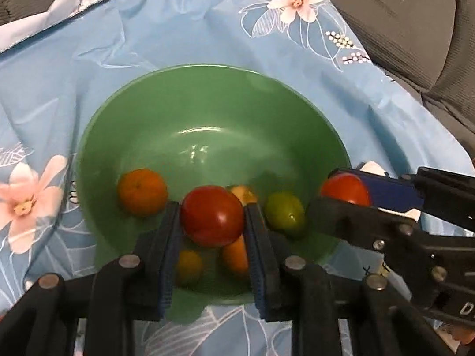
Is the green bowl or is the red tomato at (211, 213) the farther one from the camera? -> green bowl
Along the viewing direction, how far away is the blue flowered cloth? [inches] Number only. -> 7.0
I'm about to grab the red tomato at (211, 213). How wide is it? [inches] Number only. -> 1.1
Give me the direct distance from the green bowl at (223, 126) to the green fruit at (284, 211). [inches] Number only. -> 4.4
